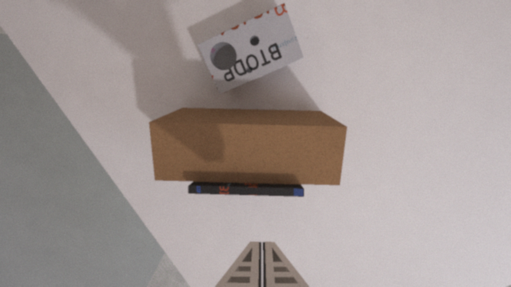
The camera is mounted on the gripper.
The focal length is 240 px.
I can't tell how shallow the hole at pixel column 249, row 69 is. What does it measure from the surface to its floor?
0.005 m.
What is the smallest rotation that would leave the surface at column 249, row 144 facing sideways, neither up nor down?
90 degrees.
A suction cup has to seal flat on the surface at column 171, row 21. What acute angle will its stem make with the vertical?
0 degrees.
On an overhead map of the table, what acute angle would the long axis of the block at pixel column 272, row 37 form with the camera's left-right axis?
23 degrees.
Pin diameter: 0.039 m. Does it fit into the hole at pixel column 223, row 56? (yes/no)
No.
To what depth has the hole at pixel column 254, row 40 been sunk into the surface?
0.012 m.
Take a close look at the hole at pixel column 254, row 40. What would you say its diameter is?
0.008 m.
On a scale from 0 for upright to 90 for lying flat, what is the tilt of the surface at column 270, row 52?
90 degrees.
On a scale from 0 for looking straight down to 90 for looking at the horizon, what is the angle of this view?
16 degrees.
